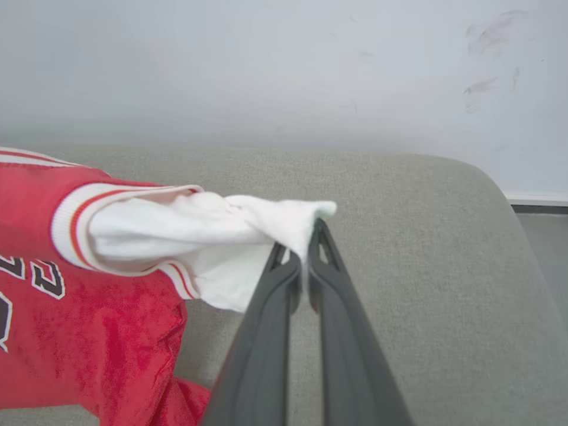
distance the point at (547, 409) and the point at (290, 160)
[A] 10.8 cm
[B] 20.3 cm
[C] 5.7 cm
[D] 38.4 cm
D
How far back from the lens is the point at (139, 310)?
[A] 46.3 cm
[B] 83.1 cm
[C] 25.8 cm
C
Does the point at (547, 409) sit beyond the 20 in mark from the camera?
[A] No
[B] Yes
A
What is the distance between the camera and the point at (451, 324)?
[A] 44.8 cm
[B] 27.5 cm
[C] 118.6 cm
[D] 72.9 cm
B
